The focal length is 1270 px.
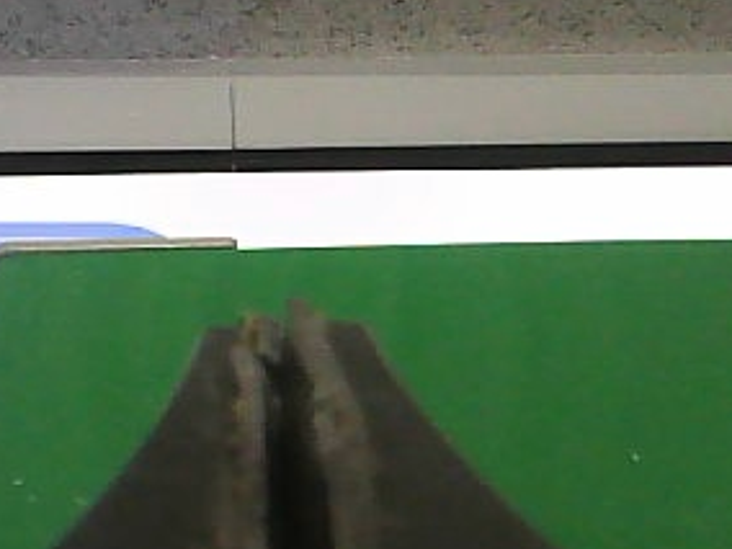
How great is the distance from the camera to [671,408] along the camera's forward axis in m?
0.32

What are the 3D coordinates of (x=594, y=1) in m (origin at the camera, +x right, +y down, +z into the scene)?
(0.095, -0.113, 0.527)

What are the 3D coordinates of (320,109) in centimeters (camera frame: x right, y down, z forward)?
(-1.9, -7.2, 55.2)

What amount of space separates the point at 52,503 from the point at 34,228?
0.20 metres

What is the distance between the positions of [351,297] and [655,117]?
0.26 metres

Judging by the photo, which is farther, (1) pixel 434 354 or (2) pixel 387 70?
(2) pixel 387 70

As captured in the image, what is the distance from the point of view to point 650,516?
28.8 centimetres

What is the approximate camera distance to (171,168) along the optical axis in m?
0.57

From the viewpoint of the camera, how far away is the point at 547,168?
574 millimetres

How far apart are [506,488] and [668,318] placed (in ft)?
0.27

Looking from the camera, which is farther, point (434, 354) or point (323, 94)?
point (323, 94)

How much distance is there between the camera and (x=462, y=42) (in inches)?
21.09

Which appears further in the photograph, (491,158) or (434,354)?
(491,158)

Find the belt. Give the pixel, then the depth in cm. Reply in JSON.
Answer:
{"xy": [609, 411], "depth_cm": 31.7}

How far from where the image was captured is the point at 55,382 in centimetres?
32.0

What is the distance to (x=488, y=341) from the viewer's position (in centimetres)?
33.9

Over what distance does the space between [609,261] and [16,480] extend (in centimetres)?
17.8

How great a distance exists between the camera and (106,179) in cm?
55.4
